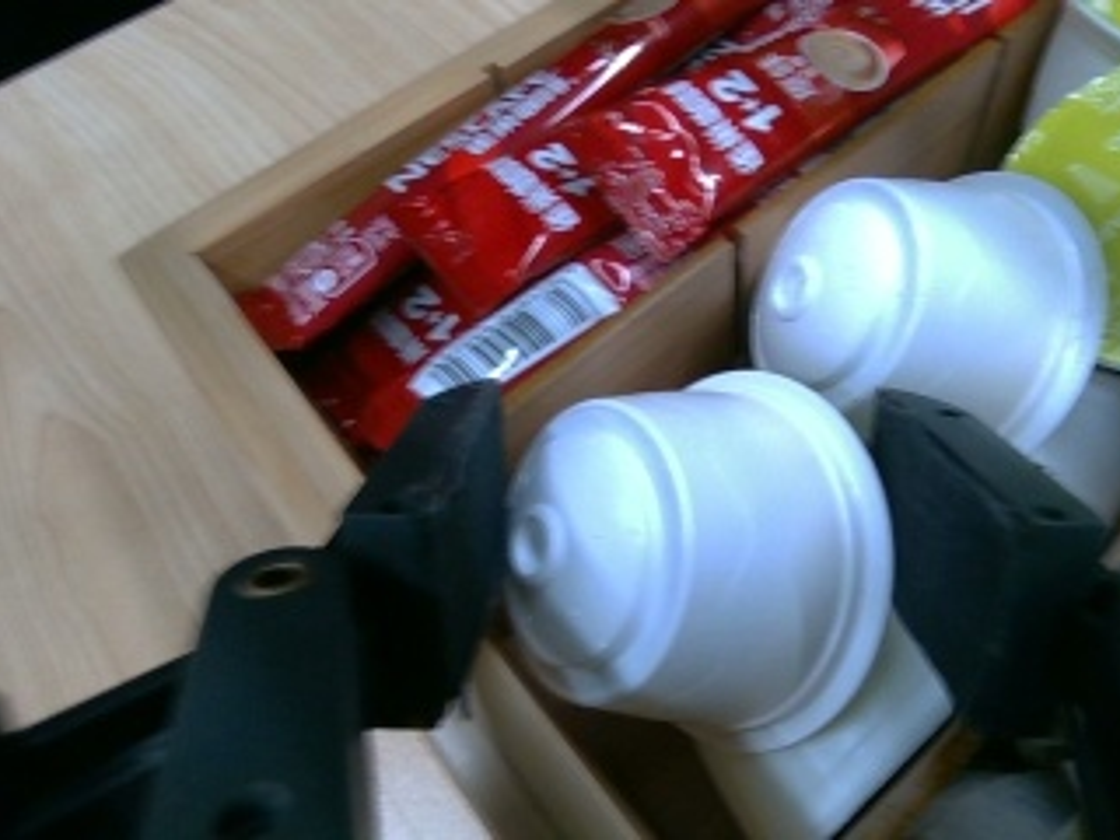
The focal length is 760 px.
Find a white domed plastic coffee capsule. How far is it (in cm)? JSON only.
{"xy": [932, 285], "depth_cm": 10.2}
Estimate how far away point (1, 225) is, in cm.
26.7
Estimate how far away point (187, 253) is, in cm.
13.5
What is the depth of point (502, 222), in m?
0.124
